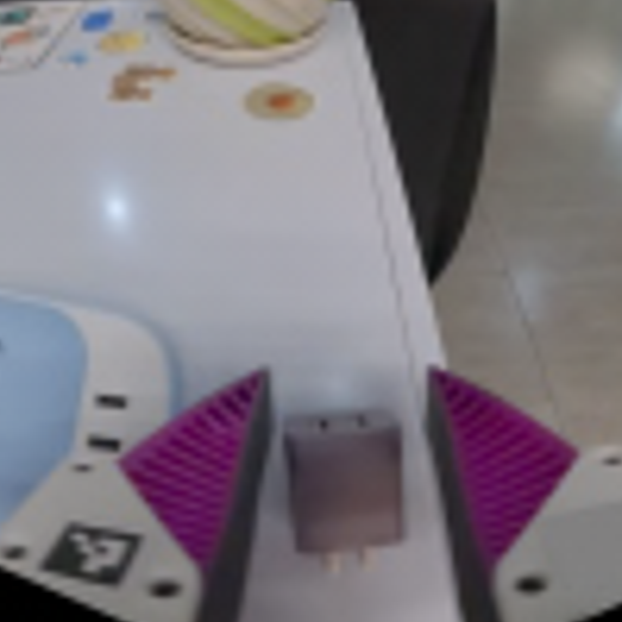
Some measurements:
<question>How far is the dark cabinet near (424, 65) from where the picture was taken?
1: 26 inches
2: 12 inches</question>
<answer>1</answer>
<question>I need to know if pixel (354, 279) is closer than 9 inches to the camera.
1: Yes
2: No</question>
<answer>2</answer>
<question>For this image, determine the depth of pixel (398, 254).
1: 4 inches
2: 7 inches
3: 12 inches
4: 2 inches</question>
<answer>3</answer>
<question>Pixel (65, 28) is how far from the camera?
1: 18 inches
2: 31 inches</question>
<answer>1</answer>
<question>Pixel (273, 304) and pixel (581, 329): which is further from the camera?
1: pixel (273, 304)
2: pixel (581, 329)</question>
<answer>2</answer>
<question>How far would I have to move to get from the dark cabinet near (424, 65) to pixel (354, 279) in a straight line?
1: 20 inches
2: 39 inches
3: 76 inches</question>
<answer>1</answer>
<question>does the camera sit more than 120 inches from pixel (442, 311)
1: No
2: Yes</question>
<answer>1</answer>
<question>Pixel (398, 254) is how far from pixel (72, 298)?
1: 5 inches
2: 7 inches
3: 10 inches
4: 15 inches</question>
<answer>2</answer>
